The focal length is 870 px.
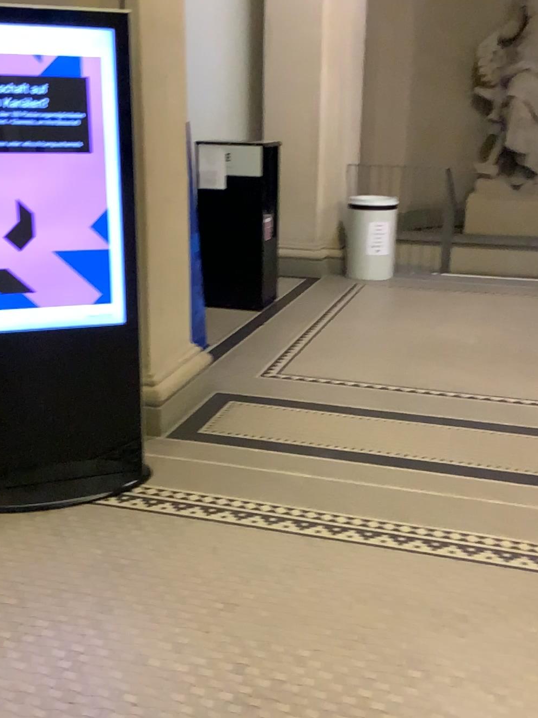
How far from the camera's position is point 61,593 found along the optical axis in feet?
9.09

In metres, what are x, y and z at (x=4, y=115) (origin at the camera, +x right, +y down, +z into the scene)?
(-0.95, -0.87, 3.10)

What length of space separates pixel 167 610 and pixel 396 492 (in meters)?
1.21

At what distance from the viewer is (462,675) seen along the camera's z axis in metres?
2.40

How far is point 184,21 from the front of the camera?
15.4ft

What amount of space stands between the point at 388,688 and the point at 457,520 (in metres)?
1.07

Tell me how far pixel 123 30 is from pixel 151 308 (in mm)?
1314

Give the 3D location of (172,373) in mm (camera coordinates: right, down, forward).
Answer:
(-484, 72, 4341)

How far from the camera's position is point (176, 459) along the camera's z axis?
3800 millimetres

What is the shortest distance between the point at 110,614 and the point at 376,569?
2.93 feet

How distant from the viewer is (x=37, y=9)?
125 inches

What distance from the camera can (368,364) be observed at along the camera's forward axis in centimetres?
495

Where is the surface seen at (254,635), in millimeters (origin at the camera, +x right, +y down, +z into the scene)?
(-45, 812, 2573)

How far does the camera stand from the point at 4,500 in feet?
11.0

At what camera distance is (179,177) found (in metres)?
4.21

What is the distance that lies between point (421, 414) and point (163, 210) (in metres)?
1.62

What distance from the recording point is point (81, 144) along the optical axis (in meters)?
3.22

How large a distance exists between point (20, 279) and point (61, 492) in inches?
33.1
